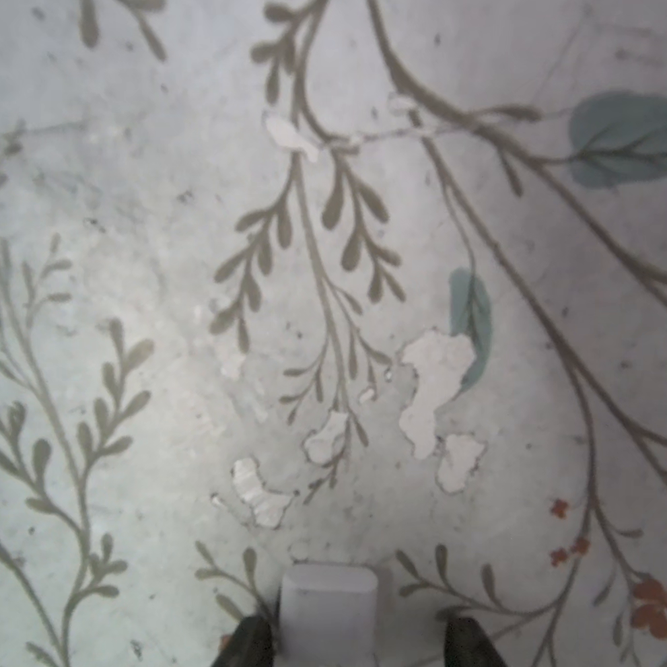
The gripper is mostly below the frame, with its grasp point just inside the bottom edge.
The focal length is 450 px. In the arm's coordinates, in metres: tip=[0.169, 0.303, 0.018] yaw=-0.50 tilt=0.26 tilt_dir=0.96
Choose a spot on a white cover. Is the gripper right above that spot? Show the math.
White cover: at (330, 611)
Where the gripper would land: (360, 646)
Error right in the picture ≈ -0.007 m
Error up in the picture ≈ 0.008 m
Picture right, in the arm's axes = (cos(yaw), sin(yaw)) = (cos(-0.50), sin(-0.50)) = (0.878, -0.479)
Picture up, in the arm's axes = (-sin(yaw), cos(yaw)) = (0.479, 0.878)
Move = error right × picture right + error up × picture up = -0.007 × (0.878, -0.479) + 0.008 × (0.479, 0.878) = (-0.002, 0.010) m
Target = tip + move = (0.169, 0.303) + (-0.002, 0.010) = (0.167, 0.313) m
Distance to move = √((-0.002)² + 0.010²) = 0.010 m
Lined up (within 0.02 m)? 0.010 < 0.02, so yes
